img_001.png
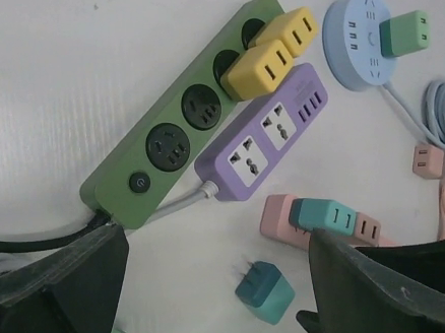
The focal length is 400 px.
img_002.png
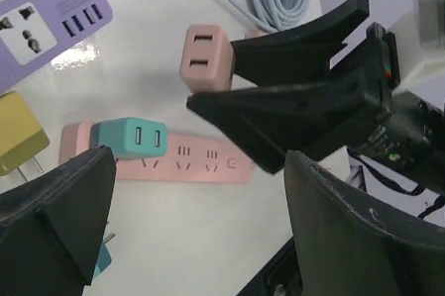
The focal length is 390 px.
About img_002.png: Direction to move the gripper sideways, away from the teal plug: right.
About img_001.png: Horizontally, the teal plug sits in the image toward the right.
